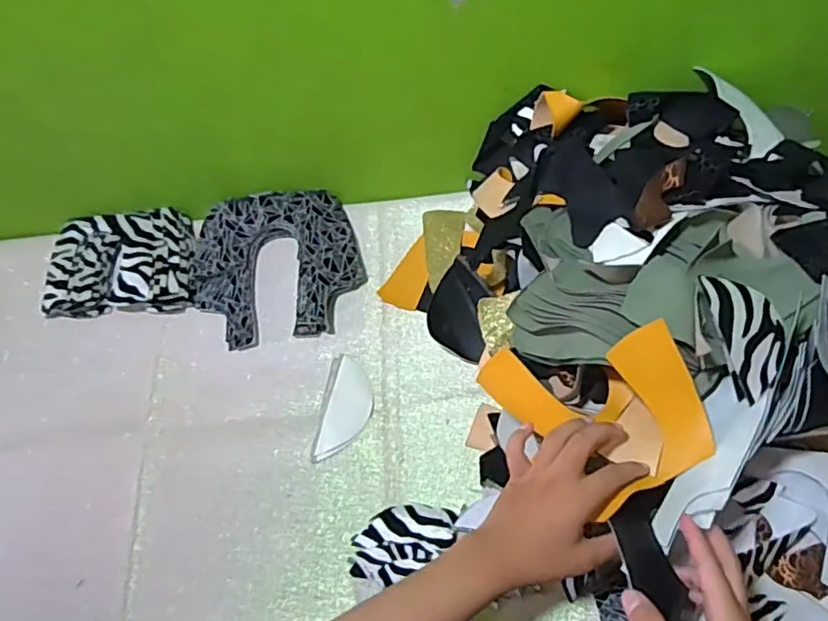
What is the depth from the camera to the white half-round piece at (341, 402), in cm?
66.9
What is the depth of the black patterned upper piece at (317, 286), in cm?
73.1
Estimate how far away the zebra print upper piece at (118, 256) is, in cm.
74.7
